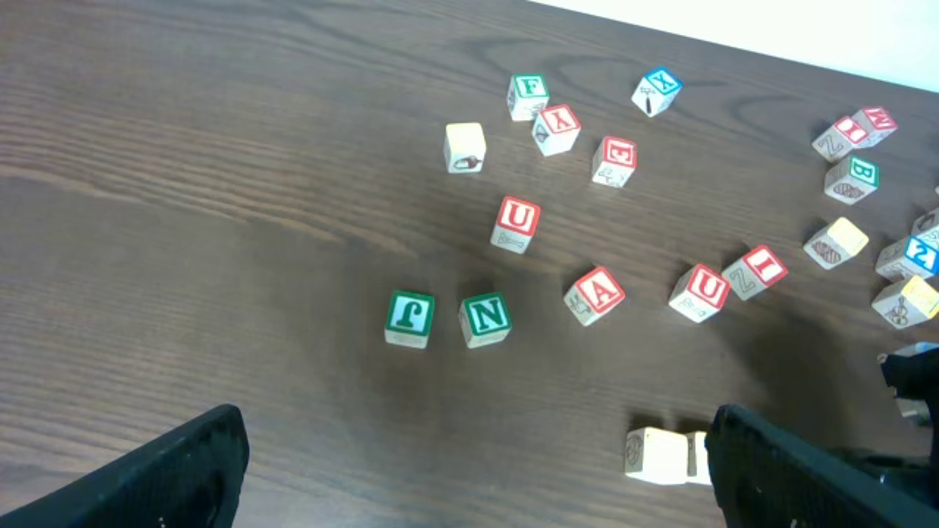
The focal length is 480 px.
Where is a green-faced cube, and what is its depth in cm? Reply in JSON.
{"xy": [408, 321], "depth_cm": 32.8}
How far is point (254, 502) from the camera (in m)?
0.295
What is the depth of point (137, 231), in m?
0.362
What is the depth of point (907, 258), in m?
0.412
